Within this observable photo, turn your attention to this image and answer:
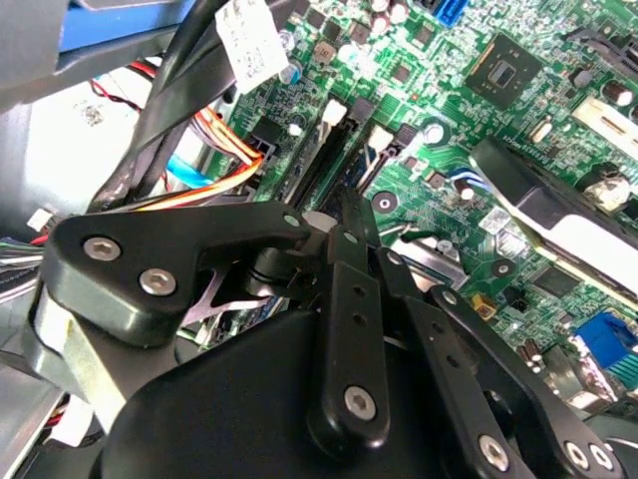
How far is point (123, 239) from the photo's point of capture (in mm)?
80

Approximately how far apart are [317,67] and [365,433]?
0.447 feet

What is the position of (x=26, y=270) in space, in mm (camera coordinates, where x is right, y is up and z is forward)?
(-111, -13, 149)

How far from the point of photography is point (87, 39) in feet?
0.233

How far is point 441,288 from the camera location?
0.126 m

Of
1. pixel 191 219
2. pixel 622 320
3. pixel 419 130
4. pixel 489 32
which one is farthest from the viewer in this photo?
pixel 622 320

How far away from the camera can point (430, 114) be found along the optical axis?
0.164 m

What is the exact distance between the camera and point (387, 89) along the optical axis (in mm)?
159

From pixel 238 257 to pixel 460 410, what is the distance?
6.4cm

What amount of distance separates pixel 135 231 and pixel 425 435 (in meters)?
0.071

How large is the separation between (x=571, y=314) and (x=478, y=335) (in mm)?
148

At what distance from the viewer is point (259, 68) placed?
8.5cm

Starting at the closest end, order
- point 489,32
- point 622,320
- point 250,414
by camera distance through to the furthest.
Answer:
point 250,414, point 489,32, point 622,320

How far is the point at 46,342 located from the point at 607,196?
0.209m

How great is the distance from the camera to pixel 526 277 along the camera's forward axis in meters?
0.208

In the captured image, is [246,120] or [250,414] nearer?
[250,414]

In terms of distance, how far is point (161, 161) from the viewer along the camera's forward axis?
13.2cm

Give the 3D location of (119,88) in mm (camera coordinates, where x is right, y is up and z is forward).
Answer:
(-60, 45, 118)

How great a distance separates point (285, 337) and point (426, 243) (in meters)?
0.131

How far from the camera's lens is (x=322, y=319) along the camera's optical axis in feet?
0.277

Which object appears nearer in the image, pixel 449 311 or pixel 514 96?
pixel 449 311

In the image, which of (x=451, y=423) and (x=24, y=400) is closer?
(x=451, y=423)

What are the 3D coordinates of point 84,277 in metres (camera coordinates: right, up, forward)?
(-0.041, -0.007, 0.068)
